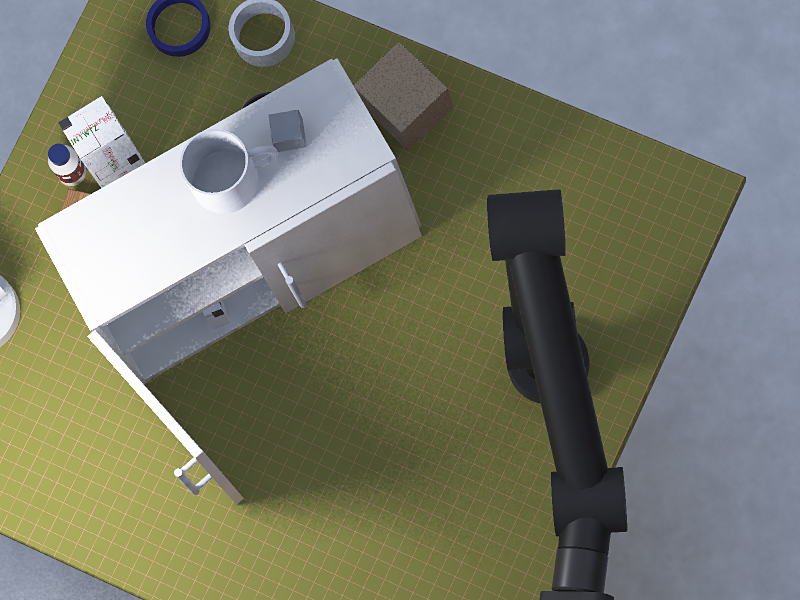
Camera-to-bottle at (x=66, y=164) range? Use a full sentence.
Measured from the camera, the bottle at (x=66, y=164) is 14.4 ft away.
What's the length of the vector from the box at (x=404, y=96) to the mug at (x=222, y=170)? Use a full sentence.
Going straight from the box at (x=404, y=96) to the mug at (x=222, y=170) covers 1.2 ft.
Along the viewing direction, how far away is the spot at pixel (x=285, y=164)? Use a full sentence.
The distance between the lens and the spot at pixel (x=285, y=164) is 13.4 ft.
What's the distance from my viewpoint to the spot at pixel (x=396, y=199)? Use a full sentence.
The spot at pixel (x=396, y=199) lies at roughly 13.7 ft from the camera.
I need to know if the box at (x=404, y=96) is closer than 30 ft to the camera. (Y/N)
Y.
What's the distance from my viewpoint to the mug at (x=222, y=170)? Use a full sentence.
The camera's distance to the mug at (x=222, y=170) comes out to 13.4 ft.
